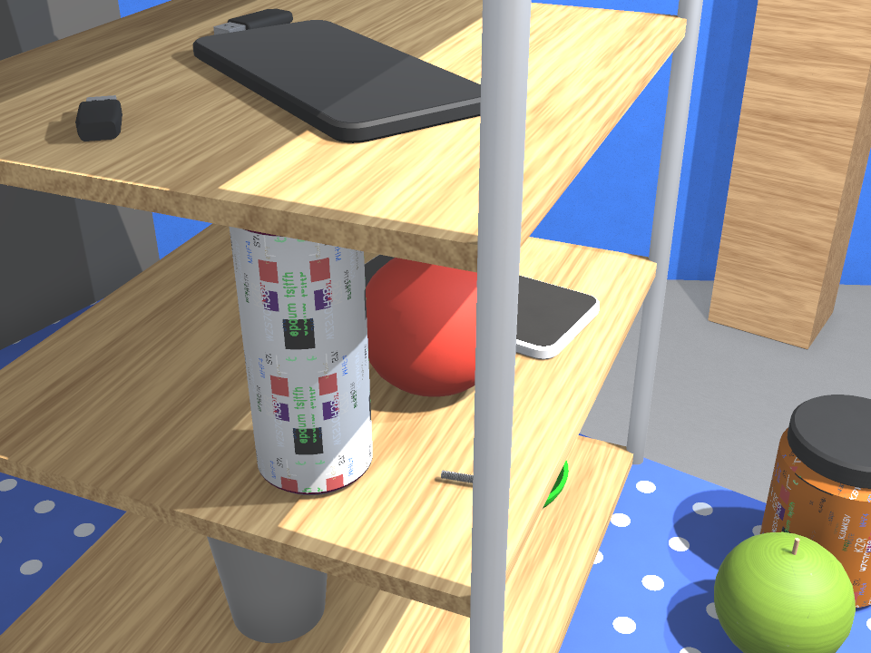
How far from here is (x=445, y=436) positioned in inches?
18.93

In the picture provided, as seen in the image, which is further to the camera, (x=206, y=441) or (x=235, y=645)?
(x=235, y=645)

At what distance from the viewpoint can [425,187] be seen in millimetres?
352

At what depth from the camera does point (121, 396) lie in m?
0.511

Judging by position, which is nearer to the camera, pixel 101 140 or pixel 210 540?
pixel 101 140

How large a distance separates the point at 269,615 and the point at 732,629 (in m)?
0.256

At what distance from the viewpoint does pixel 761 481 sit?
2.122m

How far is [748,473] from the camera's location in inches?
84.36

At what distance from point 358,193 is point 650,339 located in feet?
1.206

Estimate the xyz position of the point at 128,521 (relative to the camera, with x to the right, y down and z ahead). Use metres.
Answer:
(-0.202, 0.129, 0.657)

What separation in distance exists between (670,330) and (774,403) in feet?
1.257

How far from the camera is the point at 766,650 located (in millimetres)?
537

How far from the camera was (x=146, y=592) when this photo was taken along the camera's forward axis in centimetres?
60.2

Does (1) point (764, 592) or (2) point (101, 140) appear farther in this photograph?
(1) point (764, 592)

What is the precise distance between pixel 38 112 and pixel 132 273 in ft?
1.813

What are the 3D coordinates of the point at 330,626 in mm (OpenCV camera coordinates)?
(-61, 174, 579)

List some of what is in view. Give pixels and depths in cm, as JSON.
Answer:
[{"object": "phone", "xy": [341, 80], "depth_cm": 43.4}]

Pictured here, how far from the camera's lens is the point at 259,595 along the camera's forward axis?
1.781 feet
